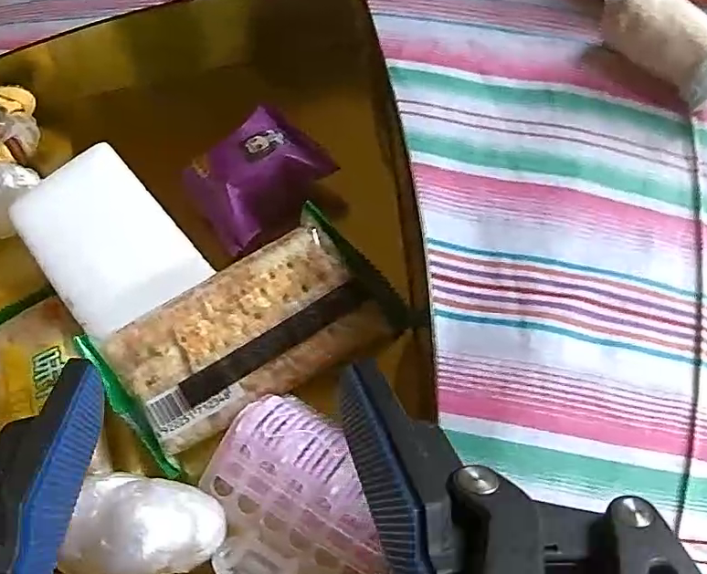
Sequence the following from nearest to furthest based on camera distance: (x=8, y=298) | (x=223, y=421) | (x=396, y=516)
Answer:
(x=396, y=516) → (x=223, y=421) → (x=8, y=298)

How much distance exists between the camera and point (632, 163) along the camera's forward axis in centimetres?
25.4

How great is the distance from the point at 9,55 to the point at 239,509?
302 mm

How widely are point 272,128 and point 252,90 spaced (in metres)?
0.07

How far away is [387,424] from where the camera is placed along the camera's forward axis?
0.334 ft

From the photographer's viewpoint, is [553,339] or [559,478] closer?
[559,478]

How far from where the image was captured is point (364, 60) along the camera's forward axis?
0.979 feet

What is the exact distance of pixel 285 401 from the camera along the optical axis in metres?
0.18

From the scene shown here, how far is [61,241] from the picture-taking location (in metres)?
0.21

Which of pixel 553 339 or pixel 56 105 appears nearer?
pixel 553 339

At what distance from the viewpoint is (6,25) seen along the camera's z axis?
38.8 centimetres

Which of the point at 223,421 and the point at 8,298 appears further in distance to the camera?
the point at 8,298

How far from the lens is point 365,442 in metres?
0.11

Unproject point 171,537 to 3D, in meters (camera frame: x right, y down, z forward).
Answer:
(-0.049, 0.074, 0.146)

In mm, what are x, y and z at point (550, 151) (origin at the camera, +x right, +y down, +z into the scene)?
(100, -62, 261)

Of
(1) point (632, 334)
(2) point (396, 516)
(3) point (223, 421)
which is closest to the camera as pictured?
(2) point (396, 516)

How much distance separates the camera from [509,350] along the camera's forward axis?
0.720 feet

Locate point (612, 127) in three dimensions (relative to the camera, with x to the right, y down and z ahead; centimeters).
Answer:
(14.0, -7.7, 26.5)

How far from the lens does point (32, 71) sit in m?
0.29

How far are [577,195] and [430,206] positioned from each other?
7.2cm

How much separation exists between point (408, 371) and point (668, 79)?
0.22 meters

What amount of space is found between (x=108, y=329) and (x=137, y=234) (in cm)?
4.5

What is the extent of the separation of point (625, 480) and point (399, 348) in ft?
0.35
